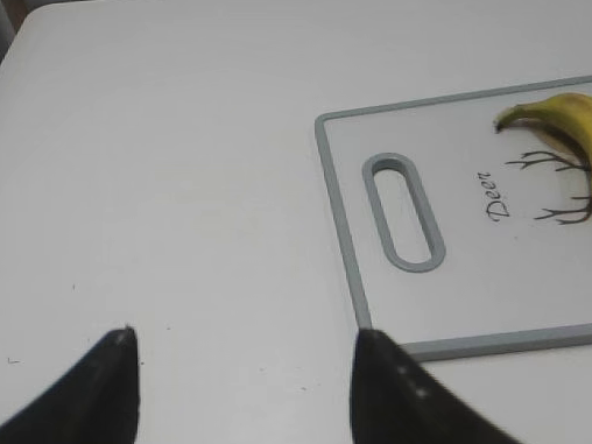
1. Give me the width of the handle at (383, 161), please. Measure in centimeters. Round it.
4
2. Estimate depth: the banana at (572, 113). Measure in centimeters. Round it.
42
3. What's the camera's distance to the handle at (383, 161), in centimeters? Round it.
46
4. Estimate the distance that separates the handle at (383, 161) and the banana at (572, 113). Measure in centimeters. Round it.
14
